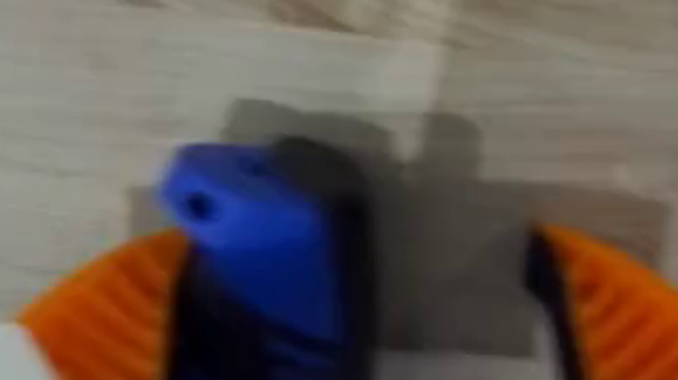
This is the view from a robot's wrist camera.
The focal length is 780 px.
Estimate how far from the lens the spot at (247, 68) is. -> Depth: 19.4 cm.
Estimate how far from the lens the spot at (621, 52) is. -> Depth: 18.3 cm.
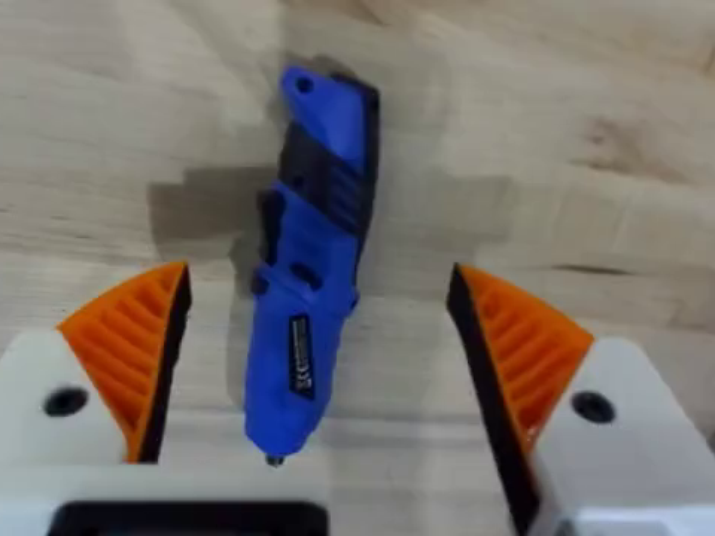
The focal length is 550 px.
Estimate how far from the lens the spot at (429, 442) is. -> Depth: 38.4 cm.
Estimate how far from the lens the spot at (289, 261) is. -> Depth: 23.7 cm.
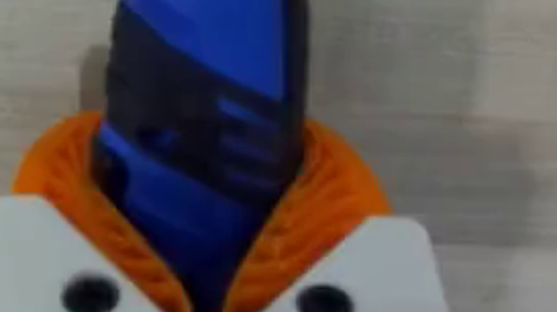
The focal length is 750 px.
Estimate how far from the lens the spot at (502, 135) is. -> Depth: 23.7 cm.
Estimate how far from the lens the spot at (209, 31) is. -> Depth: 16.4 cm.
